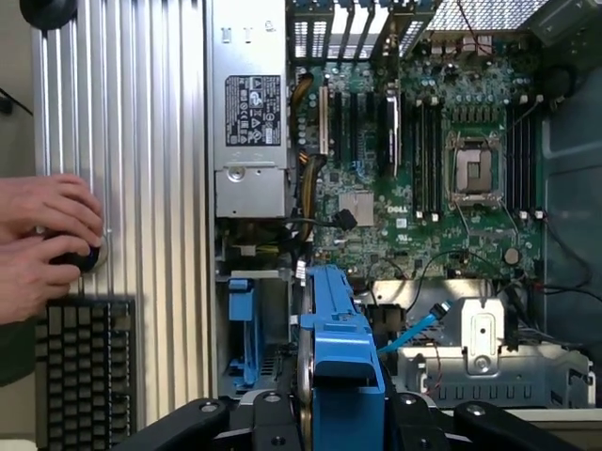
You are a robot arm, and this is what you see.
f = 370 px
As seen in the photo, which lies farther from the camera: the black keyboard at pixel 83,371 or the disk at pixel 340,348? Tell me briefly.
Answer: That would be the black keyboard.
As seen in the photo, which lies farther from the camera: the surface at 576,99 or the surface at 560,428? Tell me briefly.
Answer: That would be the surface at 576,99.
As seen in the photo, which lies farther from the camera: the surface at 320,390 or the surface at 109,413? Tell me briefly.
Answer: That would be the surface at 109,413.
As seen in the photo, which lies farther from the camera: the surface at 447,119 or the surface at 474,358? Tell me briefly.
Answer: That would be the surface at 447,119.
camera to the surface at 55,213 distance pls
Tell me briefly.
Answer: The depth is 43.5 centimetres.
